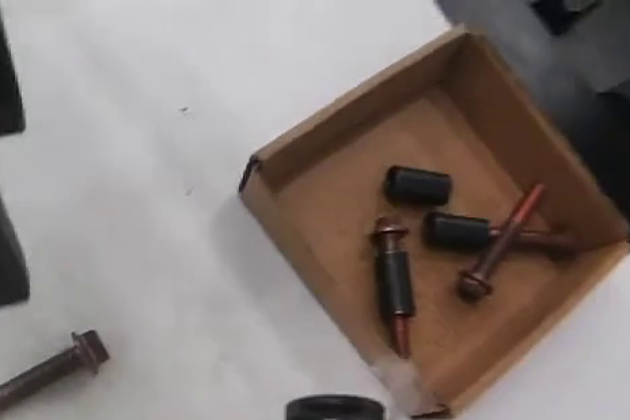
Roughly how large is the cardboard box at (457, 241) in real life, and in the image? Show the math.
Physical span ≈ 15.6 cm
Opposite edges: (345, 96), (536, 342)
Apparent span = √((536 - 345)² + (342 - 96)²) = 311 px
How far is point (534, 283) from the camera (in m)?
0.39
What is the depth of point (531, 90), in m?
0.43
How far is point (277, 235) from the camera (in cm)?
33.1
